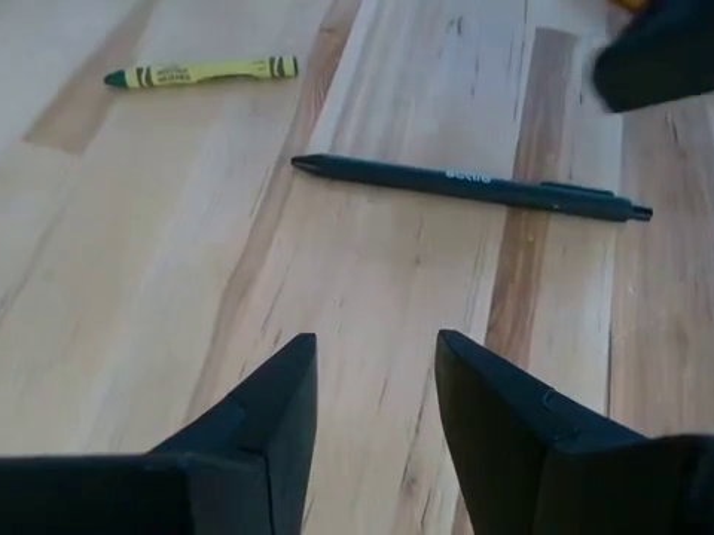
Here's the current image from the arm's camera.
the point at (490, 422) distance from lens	7.5 cm
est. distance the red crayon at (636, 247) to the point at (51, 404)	red crayon not found
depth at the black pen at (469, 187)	19.9 cm
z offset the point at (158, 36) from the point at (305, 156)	3.3 cm
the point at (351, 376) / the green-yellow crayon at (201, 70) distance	15.4 cm
